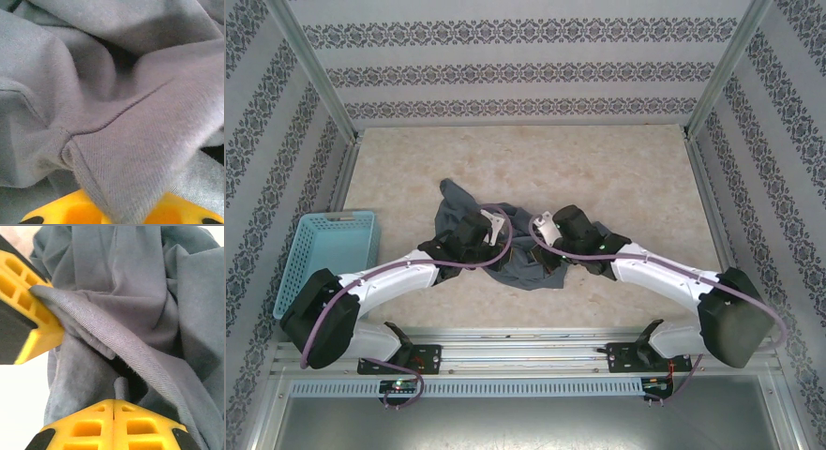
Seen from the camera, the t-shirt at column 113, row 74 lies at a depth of 15 centimeters.
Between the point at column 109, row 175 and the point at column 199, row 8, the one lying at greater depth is the point at column 199, row 8.
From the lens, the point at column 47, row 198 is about 14 centimeters away.
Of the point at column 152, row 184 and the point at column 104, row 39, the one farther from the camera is the point at column 104, row 39.
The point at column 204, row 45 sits 13 centimeters from the camera.
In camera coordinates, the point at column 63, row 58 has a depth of 13 centimeters.
